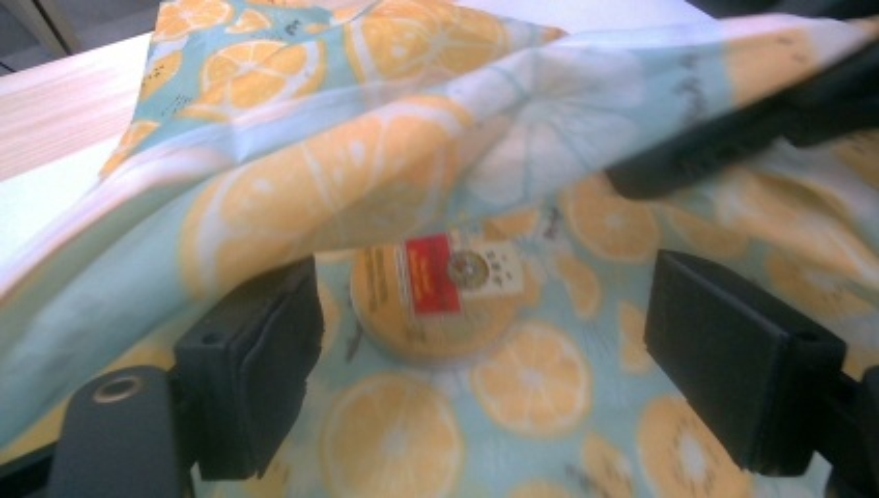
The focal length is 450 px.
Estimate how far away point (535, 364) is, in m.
0.186
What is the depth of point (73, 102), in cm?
25.3
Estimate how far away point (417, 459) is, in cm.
16.1
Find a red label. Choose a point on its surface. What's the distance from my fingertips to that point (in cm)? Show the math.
Where the fingertips would meet: at (478, 279), depth ≈ 11.4 cm
Red label: at (440, 301), depth ≈ 19.3 cm
Forward = object depth − fingertip depth = 19.3 − 11.4 = 7.9 cm
Right of the fingertips ≈ -0.9 cm
Down from the fingertips ≈ 1.5 cm
Straight-line distance = √(forward² + right² + down²) = √(7.9² + (-0.9)² + 1.5²) = 8.1 cm
